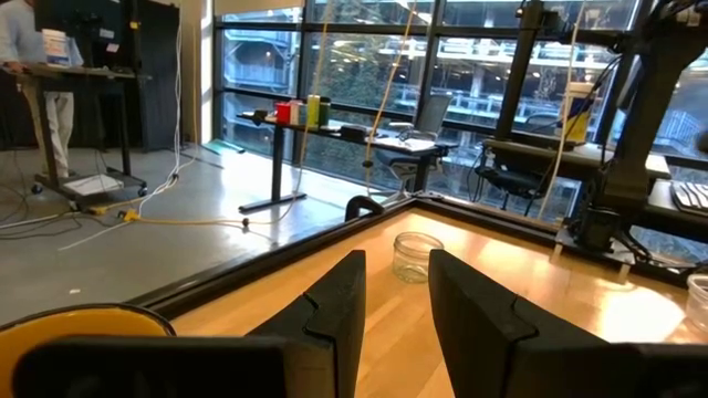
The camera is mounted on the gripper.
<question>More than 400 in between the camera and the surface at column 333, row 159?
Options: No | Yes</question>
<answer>No</answer>
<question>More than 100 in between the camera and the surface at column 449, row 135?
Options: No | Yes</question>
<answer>Yes</answer>
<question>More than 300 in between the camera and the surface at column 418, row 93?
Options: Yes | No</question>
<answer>No</answer>
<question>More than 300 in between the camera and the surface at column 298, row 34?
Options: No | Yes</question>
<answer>No</answer>
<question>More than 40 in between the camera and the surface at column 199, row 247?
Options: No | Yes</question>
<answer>Yes</answer>
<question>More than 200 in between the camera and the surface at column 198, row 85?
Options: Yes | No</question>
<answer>No</answer>
